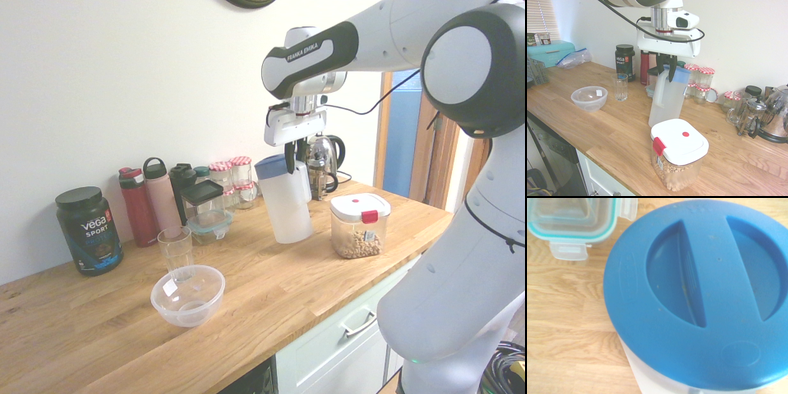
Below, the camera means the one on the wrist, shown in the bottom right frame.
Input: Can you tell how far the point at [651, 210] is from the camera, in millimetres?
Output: The point at [651, 210] has a depth from the camera of 425 millimetres.
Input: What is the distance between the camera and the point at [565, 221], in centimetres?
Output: The depth of the point at [565, 221] is 34.8 centimetres.
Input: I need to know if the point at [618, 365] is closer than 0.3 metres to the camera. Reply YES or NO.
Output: NO.
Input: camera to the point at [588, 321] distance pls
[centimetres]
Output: In this image, the depth of the point at [588, 321] is roughly 38.6 centimetres.
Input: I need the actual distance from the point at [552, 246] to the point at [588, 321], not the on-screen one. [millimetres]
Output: A string stretched from the point at [552, 246] to the point at [588, 321] would measure 122 millimetres.
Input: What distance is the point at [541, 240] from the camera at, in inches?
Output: The point at [541, 240] appears at a camera distance of 16.0 inches.
